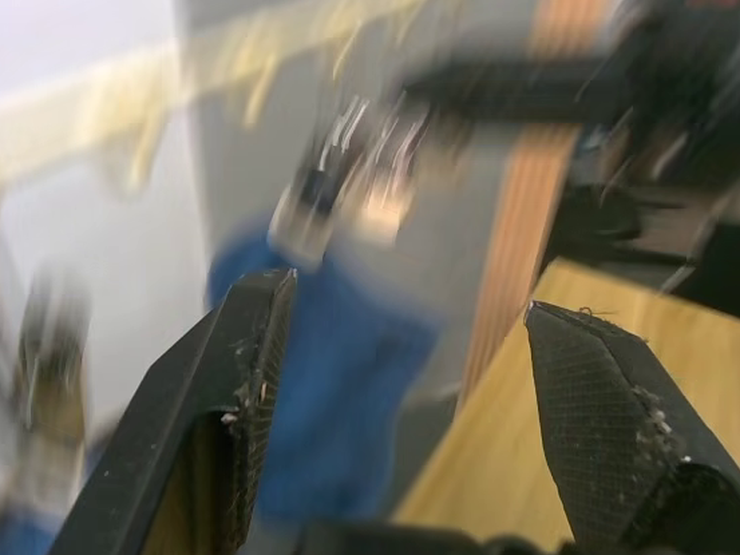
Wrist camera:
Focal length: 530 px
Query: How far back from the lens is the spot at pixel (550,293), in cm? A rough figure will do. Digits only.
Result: 49
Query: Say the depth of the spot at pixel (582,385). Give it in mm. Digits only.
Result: 83
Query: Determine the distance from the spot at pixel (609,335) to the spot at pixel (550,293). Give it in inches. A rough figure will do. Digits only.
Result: 17
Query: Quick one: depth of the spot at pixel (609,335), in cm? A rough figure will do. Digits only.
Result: 8
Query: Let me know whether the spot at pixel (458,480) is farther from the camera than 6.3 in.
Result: Yep
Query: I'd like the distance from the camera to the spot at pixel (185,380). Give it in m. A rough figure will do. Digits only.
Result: 0.07
